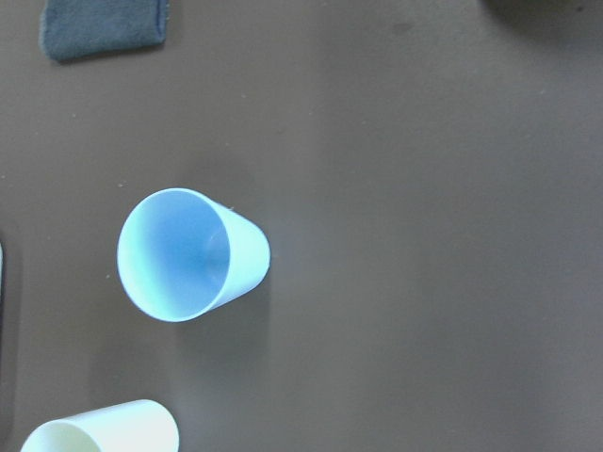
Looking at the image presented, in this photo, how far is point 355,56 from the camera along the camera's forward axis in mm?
316

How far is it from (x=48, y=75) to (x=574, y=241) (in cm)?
45.3

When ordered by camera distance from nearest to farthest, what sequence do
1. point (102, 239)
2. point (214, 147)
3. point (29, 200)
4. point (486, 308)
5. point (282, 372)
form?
point (486, 308) → point (282, 372) → point (214, 147) → point (102, 239) → point (29, 200)

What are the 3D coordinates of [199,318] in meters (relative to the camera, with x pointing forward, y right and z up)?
(0.337, -0.080, -0.073)

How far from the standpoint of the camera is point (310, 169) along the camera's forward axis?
0.319 m

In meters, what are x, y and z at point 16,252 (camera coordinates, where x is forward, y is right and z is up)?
(0.400, -0.263, -0.026)

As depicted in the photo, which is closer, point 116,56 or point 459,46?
point 459,46

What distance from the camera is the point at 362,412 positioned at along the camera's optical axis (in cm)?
29.3

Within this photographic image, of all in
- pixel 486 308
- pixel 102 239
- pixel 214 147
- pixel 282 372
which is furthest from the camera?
pixel 102 239

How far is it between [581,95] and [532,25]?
5.6 centimetres

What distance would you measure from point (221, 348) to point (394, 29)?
265 mm

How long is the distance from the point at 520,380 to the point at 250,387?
7.13 inches

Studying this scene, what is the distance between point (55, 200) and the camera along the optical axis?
391 mm

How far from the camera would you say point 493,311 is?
0.898ft

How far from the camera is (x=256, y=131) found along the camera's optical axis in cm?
33.5

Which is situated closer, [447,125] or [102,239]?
[447,125]

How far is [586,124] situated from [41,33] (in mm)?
447

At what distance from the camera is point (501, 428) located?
26.6 centimetres

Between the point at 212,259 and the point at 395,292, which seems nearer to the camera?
the point at 395,292

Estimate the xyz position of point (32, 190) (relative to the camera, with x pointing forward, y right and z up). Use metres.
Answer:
(0.401, -0.249, 0.031)

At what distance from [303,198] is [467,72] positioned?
0.140 meters

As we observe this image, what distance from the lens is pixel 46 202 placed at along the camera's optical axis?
1.294 ft

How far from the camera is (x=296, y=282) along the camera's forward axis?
1.033 feet
